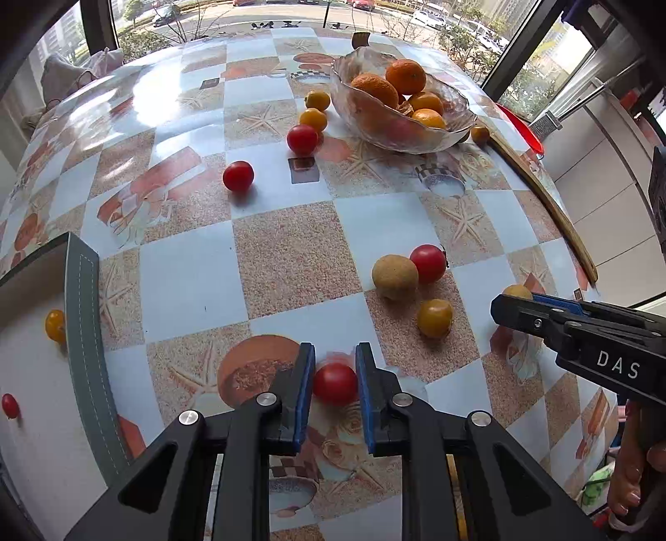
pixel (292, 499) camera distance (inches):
4
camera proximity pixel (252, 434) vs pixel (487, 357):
pixel (252, 434)
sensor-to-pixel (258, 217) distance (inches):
6
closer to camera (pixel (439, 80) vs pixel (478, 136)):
pixel (439, 80)
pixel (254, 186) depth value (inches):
6
